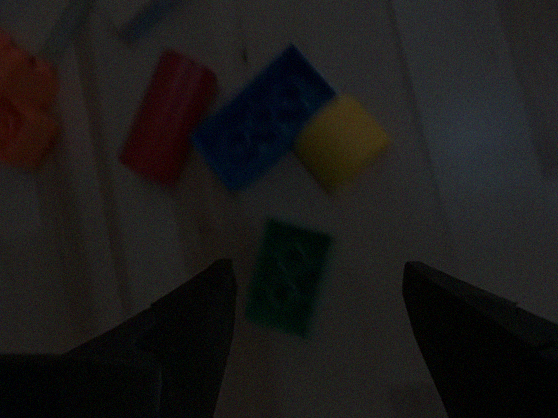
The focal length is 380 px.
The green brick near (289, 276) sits 6.0 cm from the gripper's fingertips.
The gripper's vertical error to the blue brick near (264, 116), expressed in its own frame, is 3.6 cm up.
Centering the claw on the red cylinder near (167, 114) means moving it 6.6 cm left and 3.6 cm up.
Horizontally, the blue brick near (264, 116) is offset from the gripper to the left.
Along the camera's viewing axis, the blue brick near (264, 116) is 17.1 cm out.
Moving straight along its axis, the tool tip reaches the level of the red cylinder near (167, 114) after 8.4 cm.
